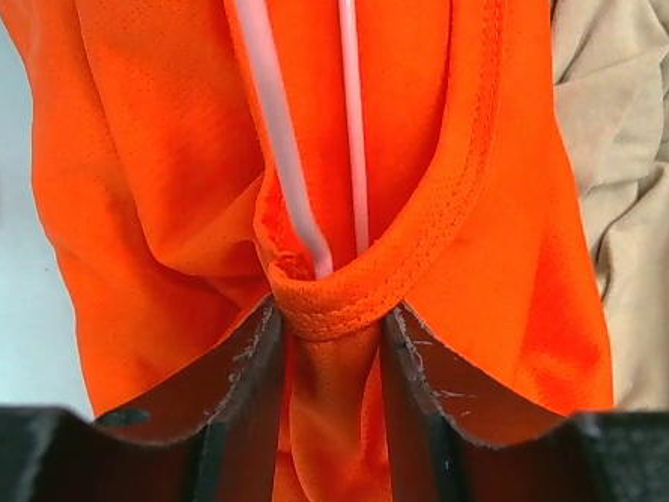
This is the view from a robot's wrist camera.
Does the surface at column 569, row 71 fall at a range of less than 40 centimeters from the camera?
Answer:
Yes
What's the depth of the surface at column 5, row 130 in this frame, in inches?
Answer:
10.1 inches
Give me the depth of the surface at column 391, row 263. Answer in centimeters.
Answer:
13.3 centimeters
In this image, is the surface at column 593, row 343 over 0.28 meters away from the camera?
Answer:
No
